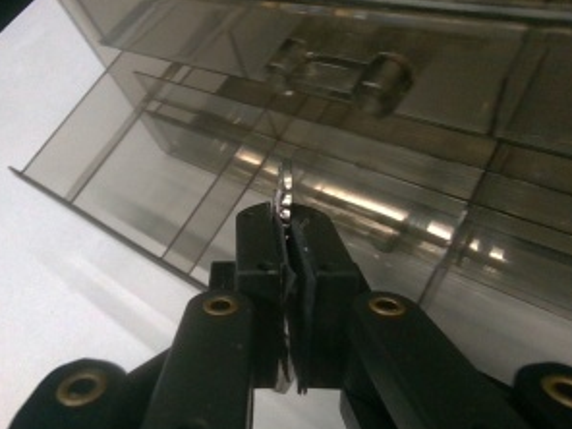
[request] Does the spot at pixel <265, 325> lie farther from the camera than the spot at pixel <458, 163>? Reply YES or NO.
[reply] NO
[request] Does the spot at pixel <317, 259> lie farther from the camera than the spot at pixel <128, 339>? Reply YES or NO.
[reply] NO
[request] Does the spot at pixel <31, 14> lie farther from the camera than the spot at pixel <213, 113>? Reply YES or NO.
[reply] YES
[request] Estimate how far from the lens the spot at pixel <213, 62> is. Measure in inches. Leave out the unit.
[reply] 5.4
